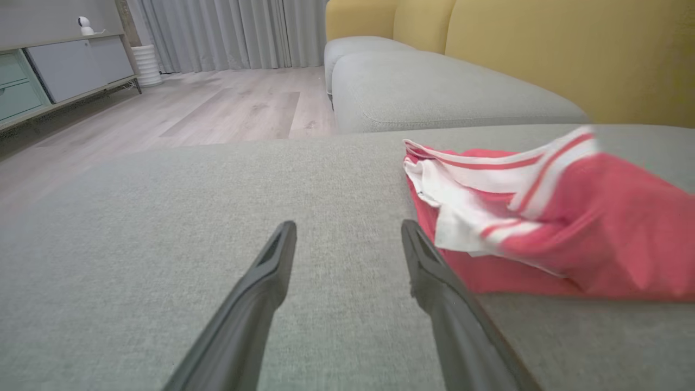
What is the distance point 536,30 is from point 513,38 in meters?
0.11

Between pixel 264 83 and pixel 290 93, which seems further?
pixel 264 83

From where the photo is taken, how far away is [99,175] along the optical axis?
0.31 metres

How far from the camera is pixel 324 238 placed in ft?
0.63

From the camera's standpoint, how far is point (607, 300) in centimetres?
14.7

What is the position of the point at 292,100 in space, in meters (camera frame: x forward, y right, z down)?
(1.965, -0.408, -0.797)

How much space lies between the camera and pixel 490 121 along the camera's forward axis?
21.74 inches

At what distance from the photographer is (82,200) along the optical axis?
0.26 metres

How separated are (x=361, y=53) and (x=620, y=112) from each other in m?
1.03

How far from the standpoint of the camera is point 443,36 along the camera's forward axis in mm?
1443

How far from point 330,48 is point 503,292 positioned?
219.1cm

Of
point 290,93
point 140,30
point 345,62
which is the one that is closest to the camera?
point 345,62

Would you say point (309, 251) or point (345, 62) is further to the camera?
point (345, 62)

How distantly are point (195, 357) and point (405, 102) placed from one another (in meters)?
0.60

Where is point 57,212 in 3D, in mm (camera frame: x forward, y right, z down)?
(245, -282, 4)

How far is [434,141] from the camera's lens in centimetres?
33.1

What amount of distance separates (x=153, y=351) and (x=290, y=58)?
11.916ft

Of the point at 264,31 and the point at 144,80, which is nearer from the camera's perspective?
the point at 144,80

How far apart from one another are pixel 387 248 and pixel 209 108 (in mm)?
2048

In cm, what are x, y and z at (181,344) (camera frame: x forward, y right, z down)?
(13.7, -8.7, 7.2)

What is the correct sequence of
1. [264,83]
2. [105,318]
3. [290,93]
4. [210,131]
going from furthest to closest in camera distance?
[264,83]
[290,93]
[210,131]
[105,318]

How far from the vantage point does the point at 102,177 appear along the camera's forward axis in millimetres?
302

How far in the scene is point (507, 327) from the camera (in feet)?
0.45
